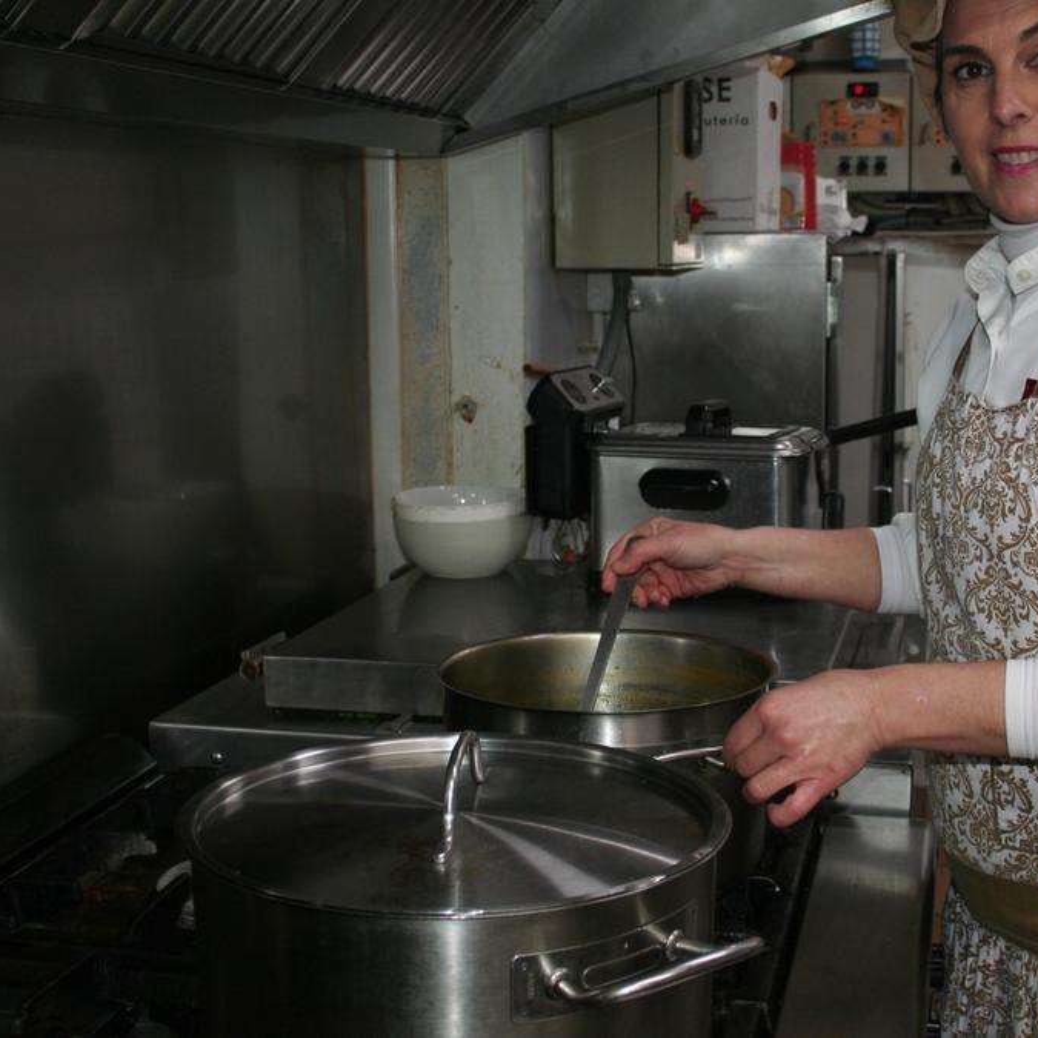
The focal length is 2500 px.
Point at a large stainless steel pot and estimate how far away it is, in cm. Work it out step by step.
Location: (457, 894)
Edges: (197, 894), (711, 894)
Span in the image = 711 - 197 = 514 px
Physical span ≈ 35.9 cm
Distance = focal length · physical span / span in the image = 2500 · 35.9 / 514 = 174.6 cm
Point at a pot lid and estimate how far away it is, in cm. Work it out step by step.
Location: (489, 826)
Edges: (183, 829), (726, 823)
Span in the image = √((726 - 183)² + (829 - 823)²) = 543 px
Physical span ≈ 40.0 cm
Distance = focal length · physical span / span in the image = 2500 · 40.0 / 543 = 184.2 cm
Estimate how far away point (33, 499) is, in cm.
239.3
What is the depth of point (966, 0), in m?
2.11
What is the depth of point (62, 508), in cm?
244.8
